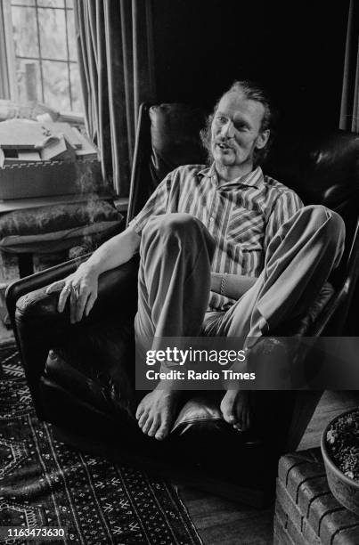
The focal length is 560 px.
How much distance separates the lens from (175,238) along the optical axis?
142 cm

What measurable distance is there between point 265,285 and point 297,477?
454 millimetres

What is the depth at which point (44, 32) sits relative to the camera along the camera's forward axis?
257 centimetres

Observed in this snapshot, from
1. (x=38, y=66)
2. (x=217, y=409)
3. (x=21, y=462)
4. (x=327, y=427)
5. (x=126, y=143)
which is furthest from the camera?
(x=38, y=66)

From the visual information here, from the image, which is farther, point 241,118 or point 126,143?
point 126,143

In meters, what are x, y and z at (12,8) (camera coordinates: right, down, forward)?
(-0.76, -1.20, 2.53)

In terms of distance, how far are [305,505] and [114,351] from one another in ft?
2.15

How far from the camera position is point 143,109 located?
76.3 inches

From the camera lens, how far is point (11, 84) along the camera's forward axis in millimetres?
2652

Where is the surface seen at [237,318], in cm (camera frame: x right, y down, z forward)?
(15, 12, 146)

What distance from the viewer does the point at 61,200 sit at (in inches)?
86.4

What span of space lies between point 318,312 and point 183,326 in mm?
351

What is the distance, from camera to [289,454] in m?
1.22

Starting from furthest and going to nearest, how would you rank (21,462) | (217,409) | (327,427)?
1. (21,462)
2. (217,409)
3. (327,427)

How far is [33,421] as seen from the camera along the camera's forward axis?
180 centimetres

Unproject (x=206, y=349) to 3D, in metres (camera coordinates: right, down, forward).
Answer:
(0.07, 0.21, 1.52)

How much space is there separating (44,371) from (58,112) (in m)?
1.45

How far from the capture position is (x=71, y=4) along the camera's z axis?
8.13 feet

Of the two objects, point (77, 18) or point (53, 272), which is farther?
point (77, 18)

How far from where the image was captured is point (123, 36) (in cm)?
204

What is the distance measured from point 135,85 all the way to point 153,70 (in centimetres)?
8

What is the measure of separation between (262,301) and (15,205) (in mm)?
1171

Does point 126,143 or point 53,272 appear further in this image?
point 126,143
